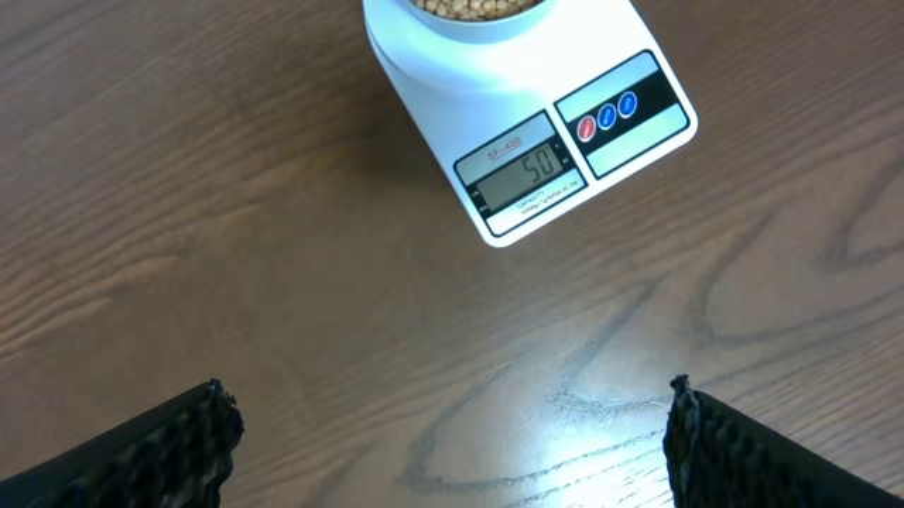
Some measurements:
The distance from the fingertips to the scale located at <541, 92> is 23.6 centimeters.
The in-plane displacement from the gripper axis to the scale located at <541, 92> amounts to 5.3 centimeters right and 3.8 centimeters up.
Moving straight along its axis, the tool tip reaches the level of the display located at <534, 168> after 20.9 centimeters.
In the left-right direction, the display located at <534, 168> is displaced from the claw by 5.0 centimeters right.
